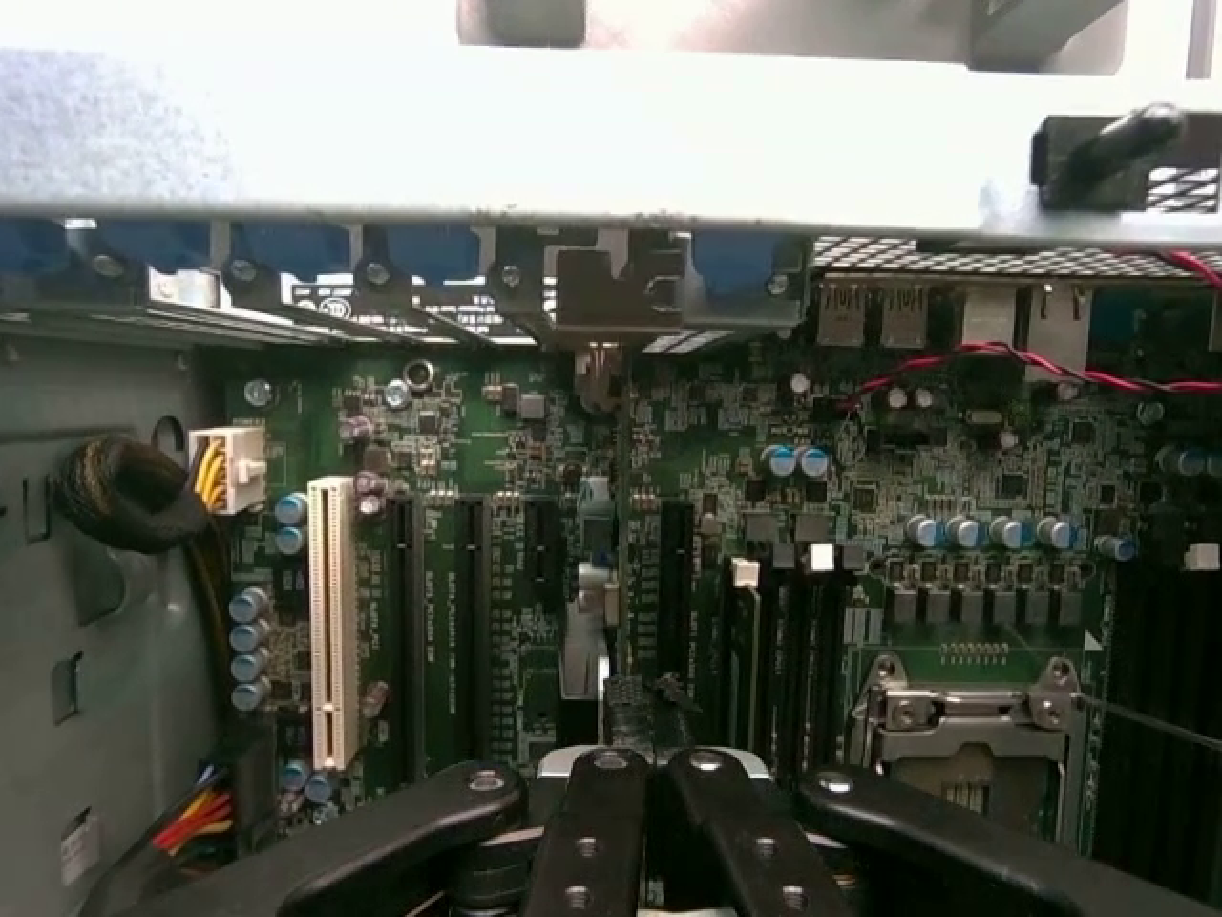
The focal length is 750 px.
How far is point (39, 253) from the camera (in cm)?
10.5
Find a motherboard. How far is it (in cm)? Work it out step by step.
Pixel: (829, 533)
Endpoints: (233, 550), (1114, 571)
Apparent size = √((1114 - 233)² + (571 - 550)²) = 881 px
Physical size ≈ 27.3 cm
Distance from the camera = focal length · physical size / apparent size = 750 · 27.3 / 881 = 23.2 cm
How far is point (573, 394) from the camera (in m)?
0.226
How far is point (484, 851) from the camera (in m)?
0.093
